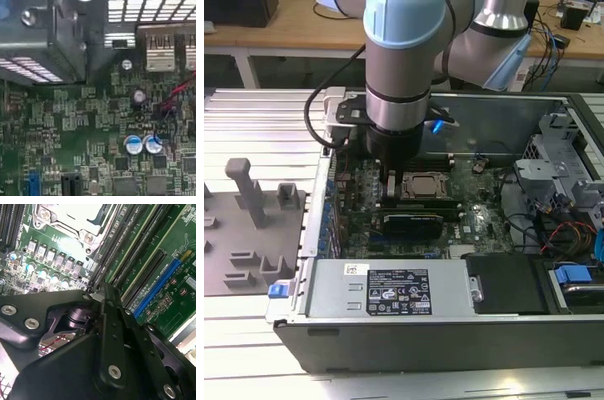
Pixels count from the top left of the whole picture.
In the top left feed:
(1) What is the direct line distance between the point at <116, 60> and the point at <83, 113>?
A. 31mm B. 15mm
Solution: A.
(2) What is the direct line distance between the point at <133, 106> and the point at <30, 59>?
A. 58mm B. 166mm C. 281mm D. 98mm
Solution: D.
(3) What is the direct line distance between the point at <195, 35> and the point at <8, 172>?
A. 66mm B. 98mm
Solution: B.
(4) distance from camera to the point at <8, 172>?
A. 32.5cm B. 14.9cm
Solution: B.
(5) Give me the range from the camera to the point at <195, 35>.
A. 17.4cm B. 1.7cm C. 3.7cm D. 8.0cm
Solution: A.
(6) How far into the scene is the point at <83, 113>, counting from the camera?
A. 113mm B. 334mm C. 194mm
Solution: C.
